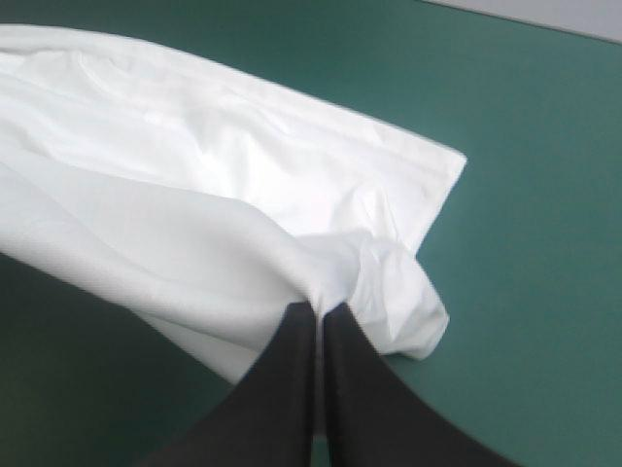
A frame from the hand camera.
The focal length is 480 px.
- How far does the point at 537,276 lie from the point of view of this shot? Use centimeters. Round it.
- That's 32 cm.
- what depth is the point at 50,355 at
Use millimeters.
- 327 mm.
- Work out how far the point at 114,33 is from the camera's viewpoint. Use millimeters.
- It's about 445 mm away.
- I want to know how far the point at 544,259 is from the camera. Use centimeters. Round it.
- It's roughly 33 cm from the lens.
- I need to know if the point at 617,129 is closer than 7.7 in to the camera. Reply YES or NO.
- NO
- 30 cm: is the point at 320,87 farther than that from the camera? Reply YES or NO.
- YES
